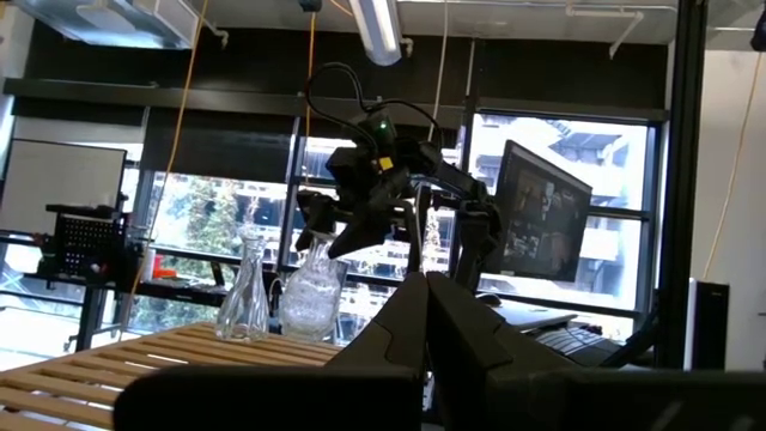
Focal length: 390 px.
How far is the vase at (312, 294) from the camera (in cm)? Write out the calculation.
Physical size: about 13.3 cm
Edges: (301, 339), (327, 235)
Apparent size = sqrt((327 - 301)^2 + (339 - 235)^2) = 107 px
Depth = focal length * physical size / apparent size = 390 * 13.3 / 107 = 48.5 cm
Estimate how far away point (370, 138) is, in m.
0.53
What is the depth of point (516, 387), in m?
0.05
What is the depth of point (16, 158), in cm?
330.6
